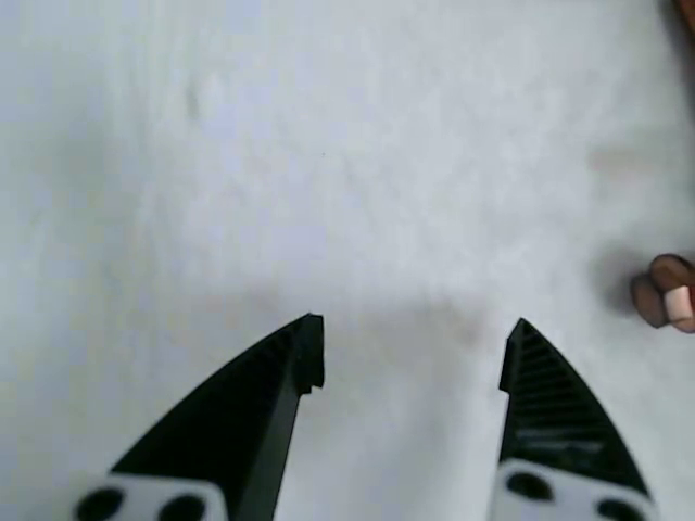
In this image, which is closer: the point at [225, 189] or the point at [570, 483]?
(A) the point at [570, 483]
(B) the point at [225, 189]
(A) the point at [570, 483]
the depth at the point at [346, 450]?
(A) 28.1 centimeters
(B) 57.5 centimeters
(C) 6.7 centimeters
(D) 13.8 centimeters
(D) 13.8 centimeters
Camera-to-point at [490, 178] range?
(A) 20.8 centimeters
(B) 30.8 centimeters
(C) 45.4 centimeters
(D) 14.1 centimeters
(D) 14.1 centimeters
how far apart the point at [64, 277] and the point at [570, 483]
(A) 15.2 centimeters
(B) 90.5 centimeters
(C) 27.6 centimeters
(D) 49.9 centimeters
(A) 15.2 centimeters
